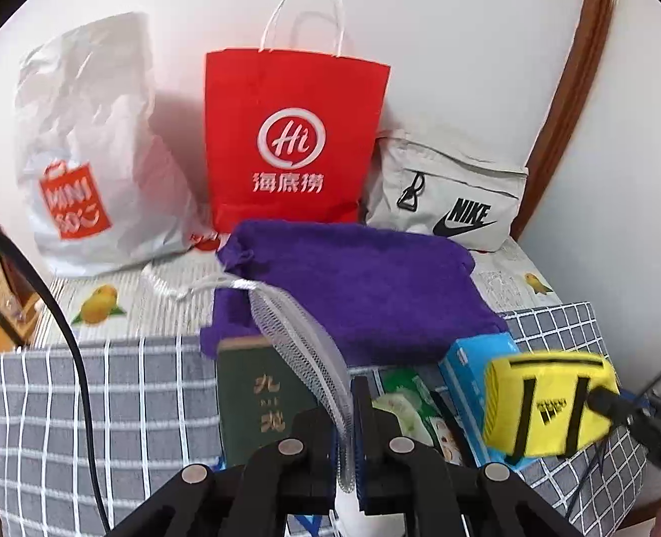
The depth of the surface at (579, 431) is 141 mm.
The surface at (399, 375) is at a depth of 320 mm.
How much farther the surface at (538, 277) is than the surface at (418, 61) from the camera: 91 mm.
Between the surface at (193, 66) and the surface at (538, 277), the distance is 746 mm.
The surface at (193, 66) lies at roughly 372 mm from the camera.
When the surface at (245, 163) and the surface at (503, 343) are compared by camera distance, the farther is the surface at (245, 163).
